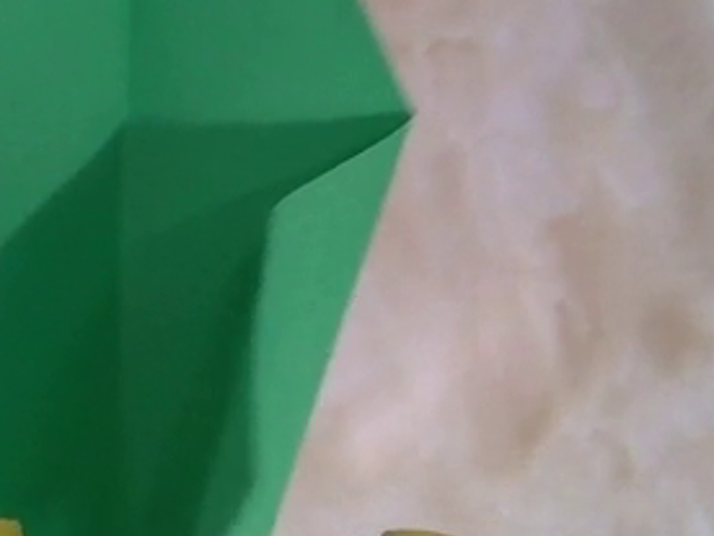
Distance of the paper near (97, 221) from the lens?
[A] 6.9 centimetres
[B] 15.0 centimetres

[B]

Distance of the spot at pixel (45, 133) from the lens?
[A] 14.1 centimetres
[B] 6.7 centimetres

[A]

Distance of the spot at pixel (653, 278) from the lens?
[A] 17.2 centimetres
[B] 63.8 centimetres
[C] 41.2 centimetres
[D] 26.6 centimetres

[D]

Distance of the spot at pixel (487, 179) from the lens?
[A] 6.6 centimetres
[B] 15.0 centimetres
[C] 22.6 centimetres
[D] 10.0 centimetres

[C]

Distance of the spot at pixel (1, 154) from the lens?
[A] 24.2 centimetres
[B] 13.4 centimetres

[B]

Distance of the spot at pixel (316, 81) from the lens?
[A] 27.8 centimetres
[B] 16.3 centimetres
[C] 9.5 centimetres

[B]

